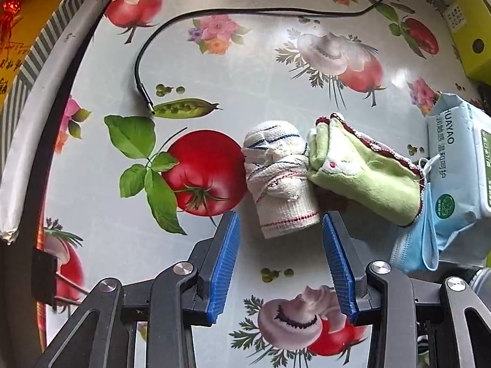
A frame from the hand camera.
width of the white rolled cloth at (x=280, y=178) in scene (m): 0.041
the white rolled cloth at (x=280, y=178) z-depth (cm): 16.5
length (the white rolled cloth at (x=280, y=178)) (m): 0.079
